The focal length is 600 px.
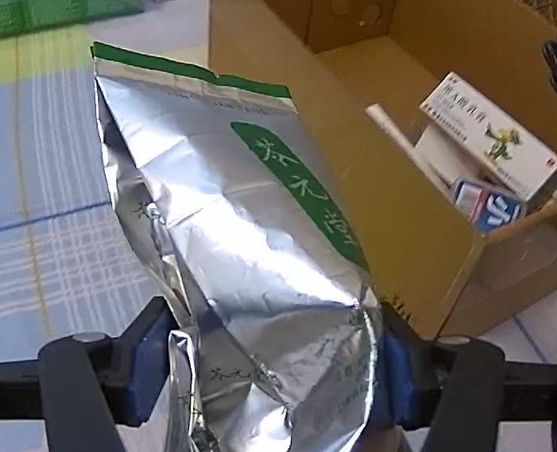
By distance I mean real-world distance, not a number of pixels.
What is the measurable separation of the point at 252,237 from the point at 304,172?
1.13 inches

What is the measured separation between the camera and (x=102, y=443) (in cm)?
7.1

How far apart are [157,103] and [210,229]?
4.0cm

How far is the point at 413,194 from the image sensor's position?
0.308m

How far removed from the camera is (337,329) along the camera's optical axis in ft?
0.425

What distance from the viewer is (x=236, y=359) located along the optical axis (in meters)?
0.132

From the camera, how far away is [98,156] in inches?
18.31

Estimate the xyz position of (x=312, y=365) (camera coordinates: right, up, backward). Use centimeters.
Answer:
(0.7, -3.1, -12.9)

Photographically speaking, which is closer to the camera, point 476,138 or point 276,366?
point 276,366

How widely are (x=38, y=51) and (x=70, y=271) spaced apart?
0.274 metres

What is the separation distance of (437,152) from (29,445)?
0.352 metres

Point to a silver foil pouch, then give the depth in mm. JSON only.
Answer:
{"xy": [229, 209], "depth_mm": 139}

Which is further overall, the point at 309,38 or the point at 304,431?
the point at 309,38

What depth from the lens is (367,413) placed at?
4.88 inches

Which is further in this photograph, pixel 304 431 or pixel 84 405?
pixel 304 431

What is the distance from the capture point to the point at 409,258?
335mm

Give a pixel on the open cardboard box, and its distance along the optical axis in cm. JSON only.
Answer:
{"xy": [327, 10], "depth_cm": 54.7}

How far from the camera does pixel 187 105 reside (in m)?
0.159

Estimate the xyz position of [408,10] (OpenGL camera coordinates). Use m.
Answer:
(0.133, 0.218, -0.571)

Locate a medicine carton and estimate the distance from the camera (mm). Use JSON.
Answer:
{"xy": [494, 137], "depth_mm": 419}
